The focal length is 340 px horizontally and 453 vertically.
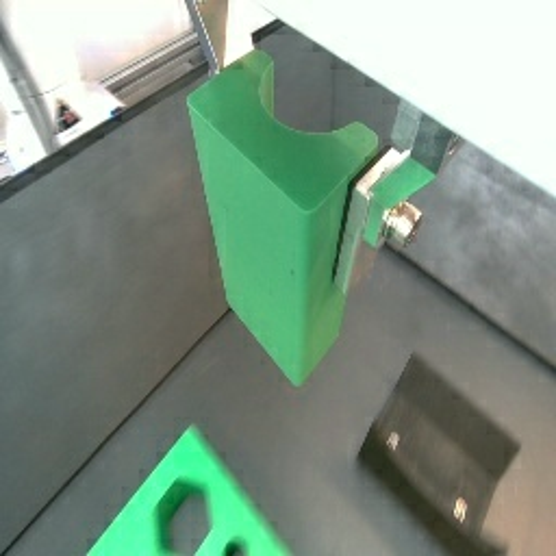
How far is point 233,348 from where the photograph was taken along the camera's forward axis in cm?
43.0

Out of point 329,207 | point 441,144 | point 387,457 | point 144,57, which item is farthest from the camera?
point 144,57

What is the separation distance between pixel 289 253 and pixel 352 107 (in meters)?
0.47

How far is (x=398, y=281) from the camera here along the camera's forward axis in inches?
18.92

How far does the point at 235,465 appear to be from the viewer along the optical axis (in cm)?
36.3

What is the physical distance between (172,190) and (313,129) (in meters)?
0.24

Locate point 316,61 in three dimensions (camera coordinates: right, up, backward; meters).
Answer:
(0.070, 0.257, -0.530)

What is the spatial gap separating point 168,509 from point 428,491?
0.788 feet

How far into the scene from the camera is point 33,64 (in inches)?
16.70

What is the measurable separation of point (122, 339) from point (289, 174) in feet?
1.07

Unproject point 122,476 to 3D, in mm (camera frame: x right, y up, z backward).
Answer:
(-158, -156, -357)

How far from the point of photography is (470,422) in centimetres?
35.6

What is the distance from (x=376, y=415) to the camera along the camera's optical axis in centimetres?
38.8

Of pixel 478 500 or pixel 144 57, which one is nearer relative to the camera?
pixel 478 500

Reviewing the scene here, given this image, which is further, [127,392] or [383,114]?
[383,114]

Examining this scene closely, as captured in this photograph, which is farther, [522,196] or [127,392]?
[522,196]

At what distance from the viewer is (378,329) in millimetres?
443

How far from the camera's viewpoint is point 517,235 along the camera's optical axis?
0.43 m

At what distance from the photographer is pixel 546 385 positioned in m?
0.40

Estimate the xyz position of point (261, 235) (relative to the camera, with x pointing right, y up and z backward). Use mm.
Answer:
(-4, 13, -137)

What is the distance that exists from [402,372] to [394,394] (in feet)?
0.10

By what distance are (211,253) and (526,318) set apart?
399 millimetres

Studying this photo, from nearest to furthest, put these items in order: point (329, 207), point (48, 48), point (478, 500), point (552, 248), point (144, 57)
point (329, 207) → point (478, 500) → point (552, 248) → point (48, 48) → point (144, 57)
